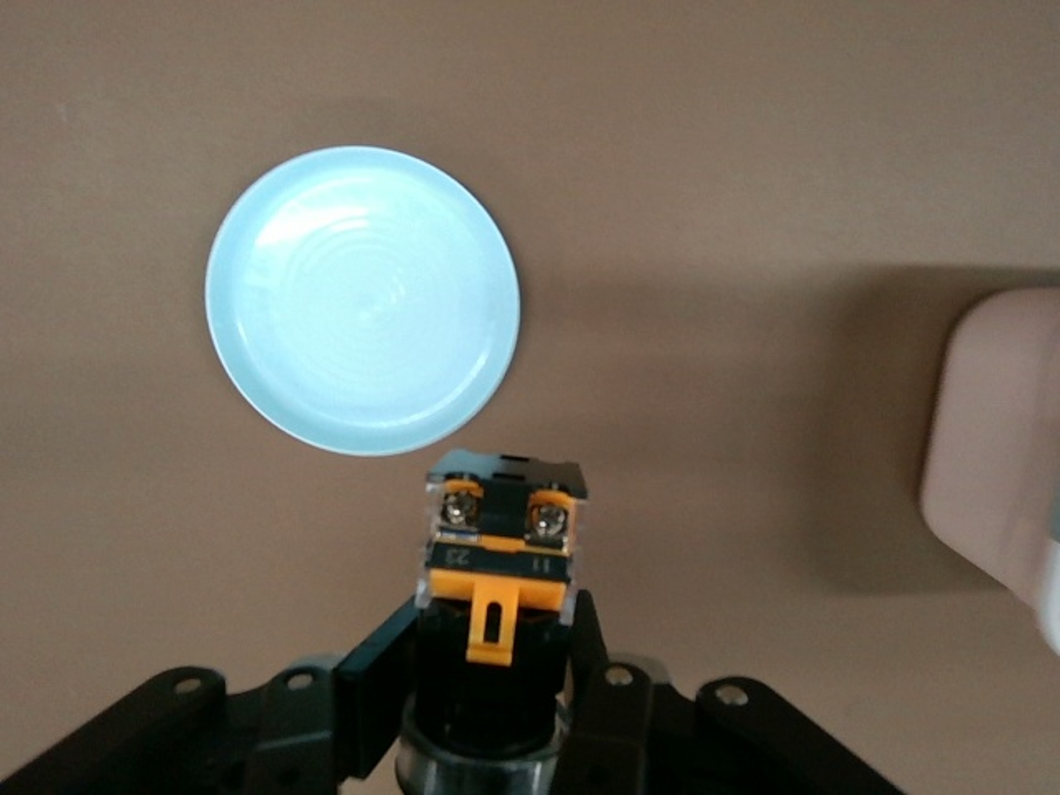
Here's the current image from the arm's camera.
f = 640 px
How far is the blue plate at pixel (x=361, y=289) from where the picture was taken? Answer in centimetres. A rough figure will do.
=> 40 cm
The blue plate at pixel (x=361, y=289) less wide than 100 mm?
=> No
